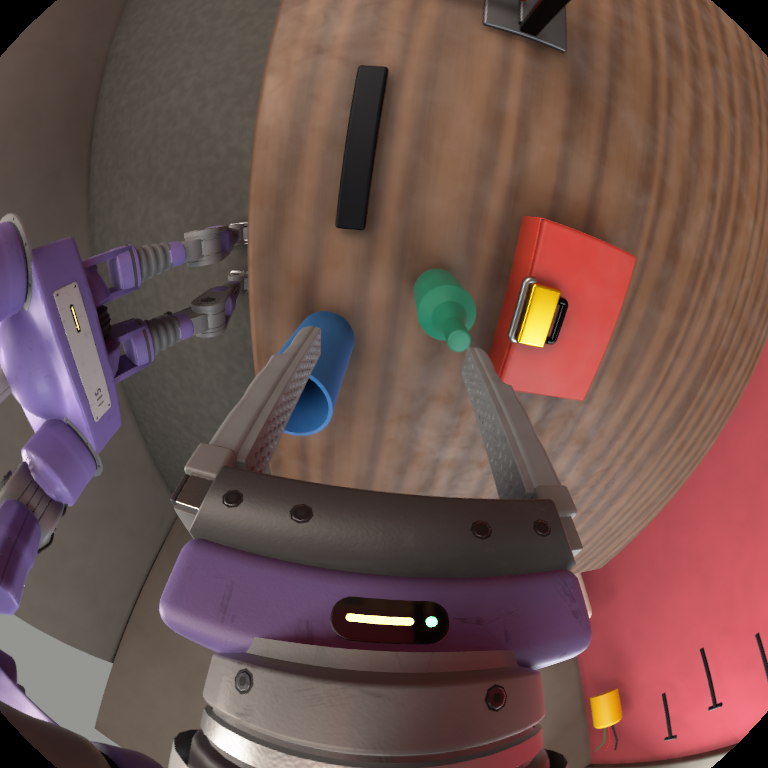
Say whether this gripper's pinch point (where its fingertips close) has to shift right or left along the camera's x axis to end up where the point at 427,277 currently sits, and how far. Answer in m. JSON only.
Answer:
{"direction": "right", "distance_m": 0.034}

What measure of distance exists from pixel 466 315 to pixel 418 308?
0.039m

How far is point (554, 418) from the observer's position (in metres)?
0.387

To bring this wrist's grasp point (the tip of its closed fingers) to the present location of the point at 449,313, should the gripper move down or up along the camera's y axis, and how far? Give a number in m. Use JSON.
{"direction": "up", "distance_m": 0.031}

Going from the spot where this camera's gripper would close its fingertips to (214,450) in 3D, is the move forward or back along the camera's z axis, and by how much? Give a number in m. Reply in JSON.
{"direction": "back", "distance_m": 0.093}

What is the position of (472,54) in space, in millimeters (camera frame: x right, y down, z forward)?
(88, -328, 164)

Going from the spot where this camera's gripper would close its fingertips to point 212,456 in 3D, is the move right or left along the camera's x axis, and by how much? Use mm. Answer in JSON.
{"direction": "left", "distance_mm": 52}

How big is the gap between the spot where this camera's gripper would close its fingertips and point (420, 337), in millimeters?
176

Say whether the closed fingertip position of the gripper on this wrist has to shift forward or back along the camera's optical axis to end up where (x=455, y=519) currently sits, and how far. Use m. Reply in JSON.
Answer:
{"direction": "back", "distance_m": 0.109}

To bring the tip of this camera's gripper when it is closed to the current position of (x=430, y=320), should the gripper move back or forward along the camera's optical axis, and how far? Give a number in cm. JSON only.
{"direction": "forward", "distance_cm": 6.0}

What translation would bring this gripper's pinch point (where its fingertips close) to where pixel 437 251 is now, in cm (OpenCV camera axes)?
(4.9, -11.5, 11.8)

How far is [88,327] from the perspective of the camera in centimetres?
31.4

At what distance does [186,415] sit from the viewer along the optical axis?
1.459 m

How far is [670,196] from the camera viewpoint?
8.07 inches

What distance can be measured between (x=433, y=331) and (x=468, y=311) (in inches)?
1.25

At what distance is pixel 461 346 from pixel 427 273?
11.9cm

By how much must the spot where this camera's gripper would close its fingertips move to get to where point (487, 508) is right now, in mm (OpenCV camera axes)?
(18, 46, -106)

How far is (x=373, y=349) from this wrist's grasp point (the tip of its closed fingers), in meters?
0.181

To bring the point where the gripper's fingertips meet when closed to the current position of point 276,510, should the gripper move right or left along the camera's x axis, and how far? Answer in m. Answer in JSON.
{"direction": "left", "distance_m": 0.027}

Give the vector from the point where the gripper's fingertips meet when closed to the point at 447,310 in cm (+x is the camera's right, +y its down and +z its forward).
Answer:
(4.0, -3.4, 4.3)
